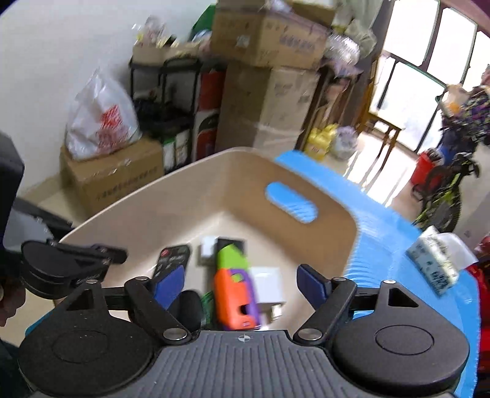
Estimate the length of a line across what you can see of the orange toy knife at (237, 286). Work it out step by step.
True span ≈ 4.2 cm
Edge pixels: (213, 291), (253, 284)
Apparent span = √((253 - 213)² + (291 - 284)²) = 41 px
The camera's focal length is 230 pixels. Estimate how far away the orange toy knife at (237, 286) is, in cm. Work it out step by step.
Depth = focal length × true span / apparent span = 230 × 4.2 / 41 = 23.6 cm
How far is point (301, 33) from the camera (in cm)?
67.1
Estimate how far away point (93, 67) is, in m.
0.696
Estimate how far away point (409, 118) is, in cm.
213.3
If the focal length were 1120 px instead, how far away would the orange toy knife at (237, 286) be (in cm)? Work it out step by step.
Depth = focal length × true span / apparent span = 1120 × 4.2 / 41 = 114.7 cm
